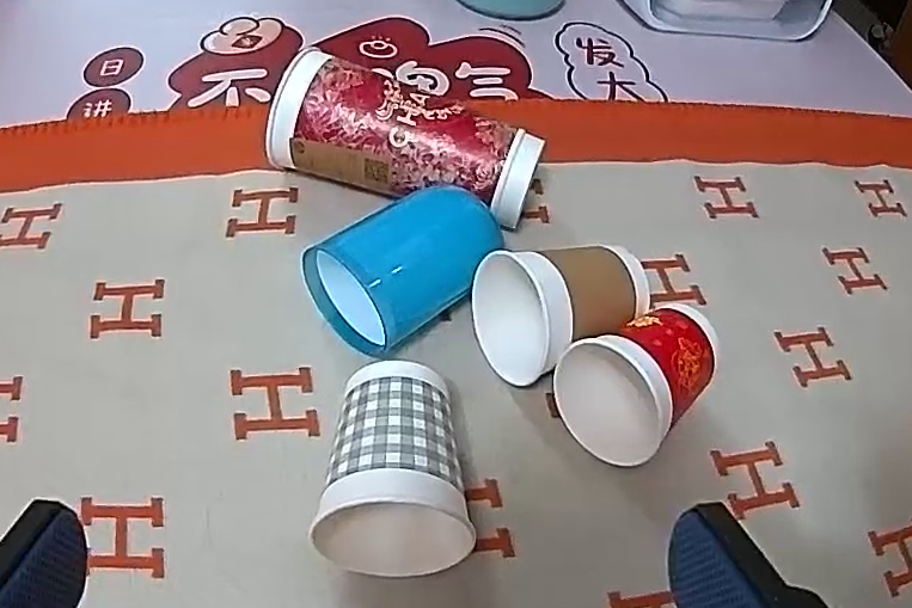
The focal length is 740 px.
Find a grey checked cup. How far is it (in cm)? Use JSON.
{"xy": [398, 453], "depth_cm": 31.7}
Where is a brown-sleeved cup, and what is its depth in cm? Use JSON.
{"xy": [552, 309], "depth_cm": 36.8}
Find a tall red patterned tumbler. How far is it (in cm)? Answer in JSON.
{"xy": [402, 136], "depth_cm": 45.6}
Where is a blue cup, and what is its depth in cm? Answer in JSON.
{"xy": [397, 268], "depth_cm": 39.6}
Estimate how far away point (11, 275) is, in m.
0.46
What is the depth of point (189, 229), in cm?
49.0
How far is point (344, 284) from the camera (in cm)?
43.4
